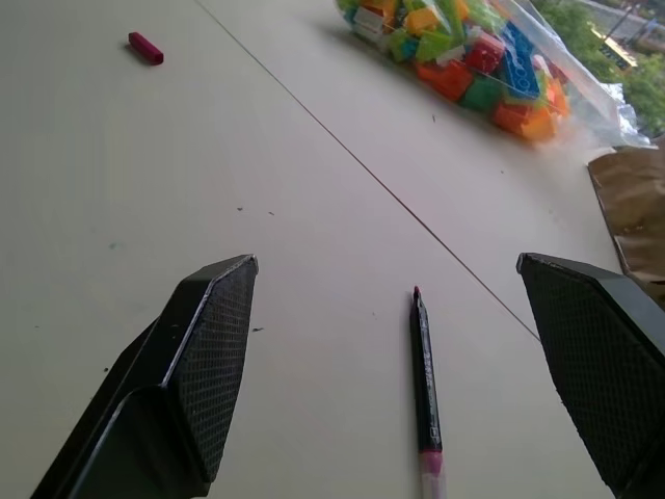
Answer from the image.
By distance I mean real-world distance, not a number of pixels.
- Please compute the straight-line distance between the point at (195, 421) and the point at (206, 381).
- Around 0.7 cm.
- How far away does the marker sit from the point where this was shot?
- Around 22.9 cm.
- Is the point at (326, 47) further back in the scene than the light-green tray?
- Light-green tray not visible.
